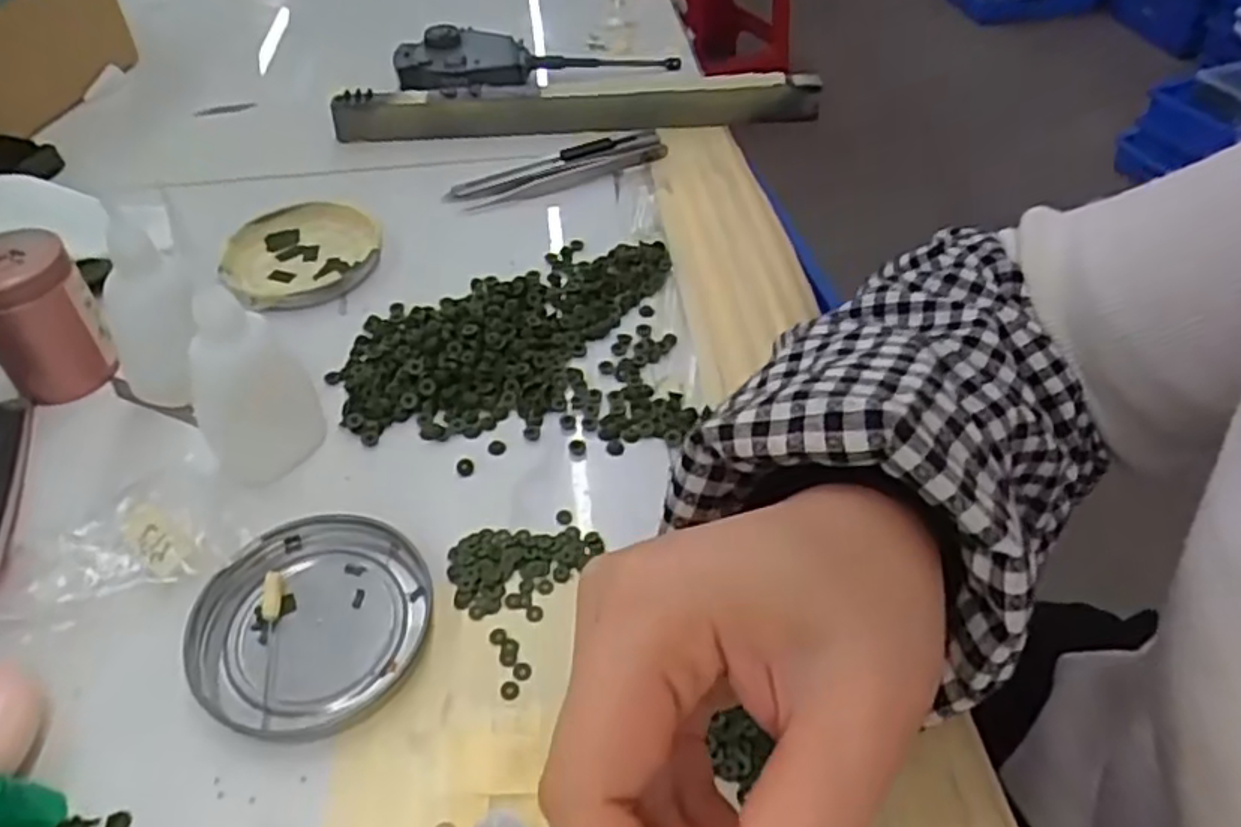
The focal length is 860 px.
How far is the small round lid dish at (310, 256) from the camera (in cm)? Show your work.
Endpoints: (218, 273), (382, 235)
Actual size ≈ 8.8 cm
Apparent size = √((382 - 218)² + (273 - 235)²) = 168 px
Distance from the camera = focal length · actual size / apparent size = 860 · 8.8 / 168 = 45.0 cm
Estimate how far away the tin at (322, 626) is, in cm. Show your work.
Endpoints: (185, 626), (431, 626)
Actual size ≈ 8.3 cm
Apparent size = 431 - 185 = 246 px
Distance from the camera = focal length · actual size / apparent size = 860 · 8.3 / 246 = 29.0 cm
